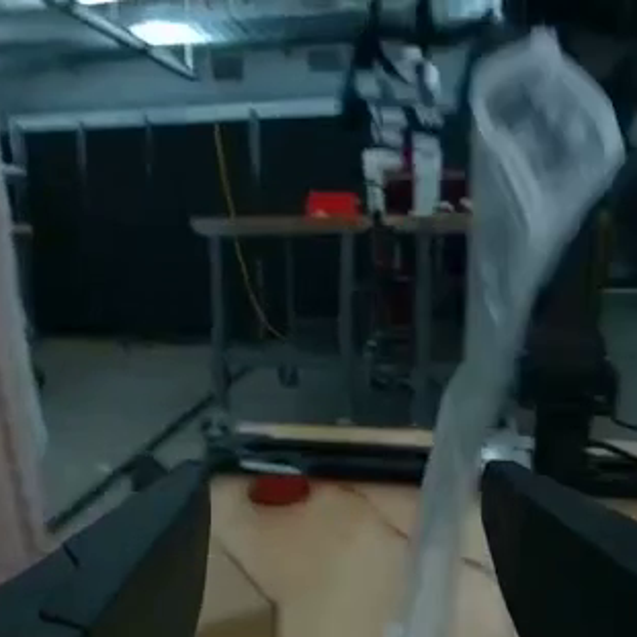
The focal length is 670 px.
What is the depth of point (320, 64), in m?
4.844
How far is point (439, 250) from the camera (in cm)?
288.8
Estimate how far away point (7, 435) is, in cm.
129.0
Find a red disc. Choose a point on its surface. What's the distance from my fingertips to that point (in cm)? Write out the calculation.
Where the fingertips would meet: pixel (350, 490), depth ≈ 11.0 cm
Red disc: pixel (277, 490), depth ≈ 64.7 cm
Forward = object depth - fingertip depth = 64.7 - 11.0 = 53.7 cm
Right of the fingertips ≈ -2.1 cm
Down from the fingertips ≈ 9.4 cm
Straight-line distance = √(forward² + right² + down²) = √(53.7² + (-2.1)² + 9.4²) = 54.6 cm
